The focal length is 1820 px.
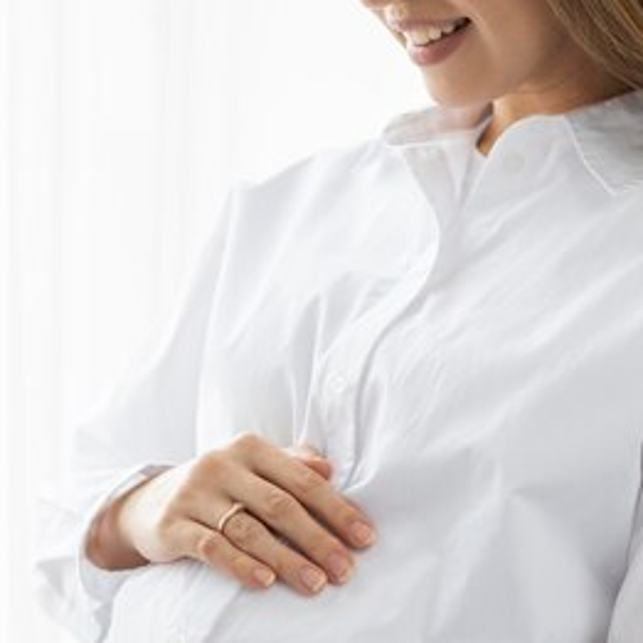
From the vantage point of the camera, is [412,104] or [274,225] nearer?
[274,225]

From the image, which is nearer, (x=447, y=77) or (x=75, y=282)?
(x=447, y=77)

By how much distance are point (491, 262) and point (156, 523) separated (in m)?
0.28

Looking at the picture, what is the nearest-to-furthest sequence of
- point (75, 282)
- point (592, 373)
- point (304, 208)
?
point (592, 373)
point (304, 208)
point (75, 282)

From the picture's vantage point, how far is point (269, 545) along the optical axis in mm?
1101

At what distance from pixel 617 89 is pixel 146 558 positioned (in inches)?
18.2

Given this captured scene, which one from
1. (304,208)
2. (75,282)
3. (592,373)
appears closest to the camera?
(592,373)

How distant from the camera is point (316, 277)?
128 centimetres

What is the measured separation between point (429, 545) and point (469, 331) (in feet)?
0.45

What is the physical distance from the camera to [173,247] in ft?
5.80

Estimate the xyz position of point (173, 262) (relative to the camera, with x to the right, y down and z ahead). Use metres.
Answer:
(-0.14, -0.06, 1.77)

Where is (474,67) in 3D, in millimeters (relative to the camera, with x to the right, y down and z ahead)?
(101, -167, 1200)

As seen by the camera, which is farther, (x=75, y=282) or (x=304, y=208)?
(x=75, y=282)

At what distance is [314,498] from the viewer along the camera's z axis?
111cm

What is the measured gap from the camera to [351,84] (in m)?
1.94

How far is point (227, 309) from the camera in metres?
1.35

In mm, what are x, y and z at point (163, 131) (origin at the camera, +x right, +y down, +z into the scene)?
(-149, -179, 1737)

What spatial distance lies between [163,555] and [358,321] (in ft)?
0.65

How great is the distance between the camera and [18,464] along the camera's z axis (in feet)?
5.10

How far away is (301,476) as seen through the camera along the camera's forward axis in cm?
111

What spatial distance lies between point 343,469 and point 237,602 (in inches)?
4.3

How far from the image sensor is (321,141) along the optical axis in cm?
196

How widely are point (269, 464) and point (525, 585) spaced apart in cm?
18
